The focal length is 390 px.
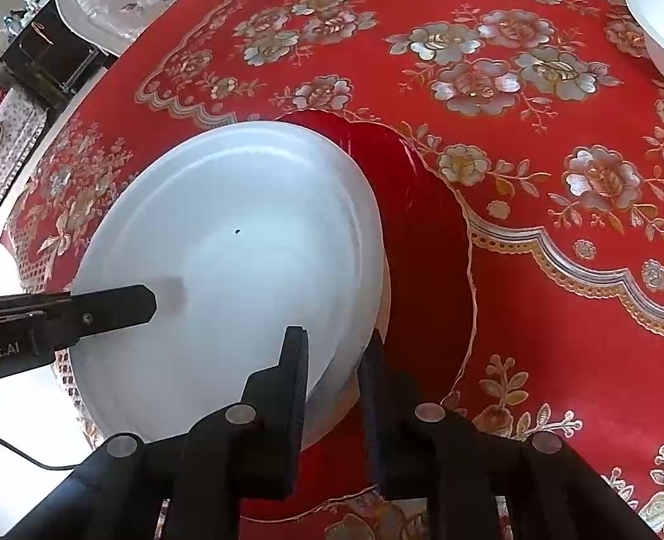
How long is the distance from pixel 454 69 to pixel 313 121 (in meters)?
0.119

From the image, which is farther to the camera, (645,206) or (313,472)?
(645,206)

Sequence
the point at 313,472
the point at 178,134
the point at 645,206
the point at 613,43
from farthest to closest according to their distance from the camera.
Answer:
the point at 178,134
the point at 613,43
the point at 645,206
the point at 313,472

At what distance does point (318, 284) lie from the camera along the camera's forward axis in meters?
0.169

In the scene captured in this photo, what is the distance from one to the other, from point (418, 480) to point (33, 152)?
143.50 inches

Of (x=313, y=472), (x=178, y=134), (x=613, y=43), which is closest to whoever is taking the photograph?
(x=313, y=472)

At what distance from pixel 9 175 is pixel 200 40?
128.01 inches

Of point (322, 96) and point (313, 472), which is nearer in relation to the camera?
point (313, 472)

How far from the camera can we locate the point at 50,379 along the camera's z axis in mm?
295

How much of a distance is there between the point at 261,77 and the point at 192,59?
0.135 metres

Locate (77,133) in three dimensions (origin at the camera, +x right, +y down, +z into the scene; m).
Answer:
(-0.357, -0.183, 0.435)

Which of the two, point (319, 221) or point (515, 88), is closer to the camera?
point (319, 221)

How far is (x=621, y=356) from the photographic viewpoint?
144 mm

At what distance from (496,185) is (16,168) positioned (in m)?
3.588

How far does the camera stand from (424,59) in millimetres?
249

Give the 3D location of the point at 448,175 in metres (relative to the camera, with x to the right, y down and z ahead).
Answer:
(0.067, -0.053, 0.211)

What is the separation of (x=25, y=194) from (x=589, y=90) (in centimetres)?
68.3

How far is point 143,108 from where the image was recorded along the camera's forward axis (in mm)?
375

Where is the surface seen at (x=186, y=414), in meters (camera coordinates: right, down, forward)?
(-0.067, 0.068, 0.163)

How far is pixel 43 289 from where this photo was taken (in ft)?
1.080

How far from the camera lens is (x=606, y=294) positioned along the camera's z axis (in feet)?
0.514

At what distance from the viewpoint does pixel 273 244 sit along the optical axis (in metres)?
0.188

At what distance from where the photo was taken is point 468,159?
0.209 m
